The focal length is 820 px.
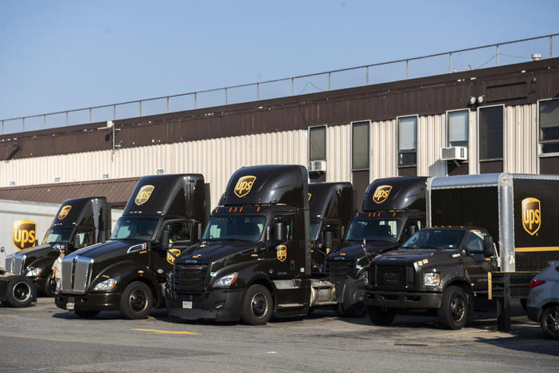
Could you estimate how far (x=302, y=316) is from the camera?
70.1 feet

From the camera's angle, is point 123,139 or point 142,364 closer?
point 142,364

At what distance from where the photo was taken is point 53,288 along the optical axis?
1076 inches

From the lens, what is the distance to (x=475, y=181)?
62.3 ft

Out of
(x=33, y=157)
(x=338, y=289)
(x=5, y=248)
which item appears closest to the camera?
(x=338, y=289)

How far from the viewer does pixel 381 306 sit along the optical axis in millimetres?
17844

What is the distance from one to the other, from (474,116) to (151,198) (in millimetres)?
12636

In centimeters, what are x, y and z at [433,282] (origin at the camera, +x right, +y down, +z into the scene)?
(322, 201, 1720)

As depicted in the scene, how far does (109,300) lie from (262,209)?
4.31 m

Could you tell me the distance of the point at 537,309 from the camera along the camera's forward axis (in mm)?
15766

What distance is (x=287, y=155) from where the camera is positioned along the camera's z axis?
35.3 meters

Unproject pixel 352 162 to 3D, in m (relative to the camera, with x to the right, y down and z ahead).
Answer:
(2.91, -0.94, 32.88)

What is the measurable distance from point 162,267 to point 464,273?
7804mm

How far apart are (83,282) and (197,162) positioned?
19.4 m

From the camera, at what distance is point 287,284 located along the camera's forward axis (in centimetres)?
1950

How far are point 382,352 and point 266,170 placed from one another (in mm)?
7742

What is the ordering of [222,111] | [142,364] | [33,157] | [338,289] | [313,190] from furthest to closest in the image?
1. [33,157]
2. [222,111]
3. [313,190]
4. [338,289]
5. [142,364]

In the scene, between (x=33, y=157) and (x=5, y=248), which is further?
(x=33, y=157)

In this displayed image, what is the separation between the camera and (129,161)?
141ft

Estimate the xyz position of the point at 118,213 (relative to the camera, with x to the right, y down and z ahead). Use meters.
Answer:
(-6.23, 1.03, 31.80)

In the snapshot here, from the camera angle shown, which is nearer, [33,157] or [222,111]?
[222,111]

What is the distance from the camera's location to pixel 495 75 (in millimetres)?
28516

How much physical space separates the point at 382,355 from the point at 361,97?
20812 mm
